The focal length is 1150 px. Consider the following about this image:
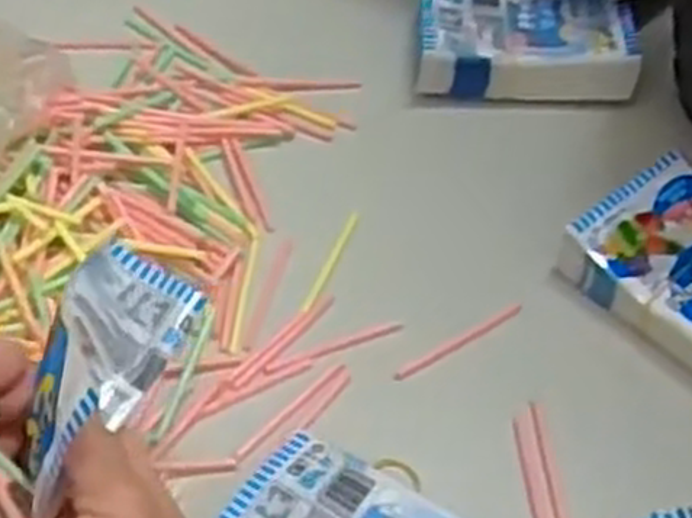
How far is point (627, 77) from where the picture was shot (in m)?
0.563

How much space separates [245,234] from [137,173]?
57 mm

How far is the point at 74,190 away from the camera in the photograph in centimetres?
51.2

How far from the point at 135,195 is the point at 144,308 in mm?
126

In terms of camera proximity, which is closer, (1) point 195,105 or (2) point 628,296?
(2) point 628,296

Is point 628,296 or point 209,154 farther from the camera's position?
point 209,154

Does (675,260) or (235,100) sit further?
(235,100)

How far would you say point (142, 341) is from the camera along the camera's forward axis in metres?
0.396

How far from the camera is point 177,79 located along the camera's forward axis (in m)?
0.594

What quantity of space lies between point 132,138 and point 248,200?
0.207 ft

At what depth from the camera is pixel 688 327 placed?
467 mm

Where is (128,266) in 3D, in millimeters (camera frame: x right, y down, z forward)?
(-78, 3, 407)

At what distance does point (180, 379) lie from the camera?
471 millimetres

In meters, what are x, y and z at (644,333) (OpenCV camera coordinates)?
(0.124, 0.031, 0.484)

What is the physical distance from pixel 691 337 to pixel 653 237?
2.01 inches

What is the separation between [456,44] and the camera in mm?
570

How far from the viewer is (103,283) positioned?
15.75 inches

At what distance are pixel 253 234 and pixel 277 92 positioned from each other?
8.9 centimetres

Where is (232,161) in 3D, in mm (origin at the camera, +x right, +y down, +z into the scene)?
(-55, -47, 552)

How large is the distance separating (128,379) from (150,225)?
0.437 feet

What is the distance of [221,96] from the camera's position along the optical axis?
0.580 metres
